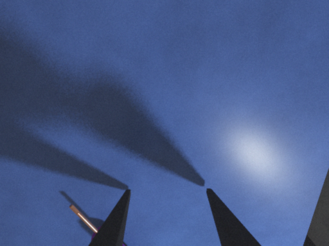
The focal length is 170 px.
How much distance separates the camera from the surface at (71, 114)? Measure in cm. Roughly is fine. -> ~13 centimetres
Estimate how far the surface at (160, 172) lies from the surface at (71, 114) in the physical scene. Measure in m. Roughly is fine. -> ~0.09 metres
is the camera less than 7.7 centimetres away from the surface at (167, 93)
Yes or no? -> No
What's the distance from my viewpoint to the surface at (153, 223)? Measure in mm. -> ~183 millimetres
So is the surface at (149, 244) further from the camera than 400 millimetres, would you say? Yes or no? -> No
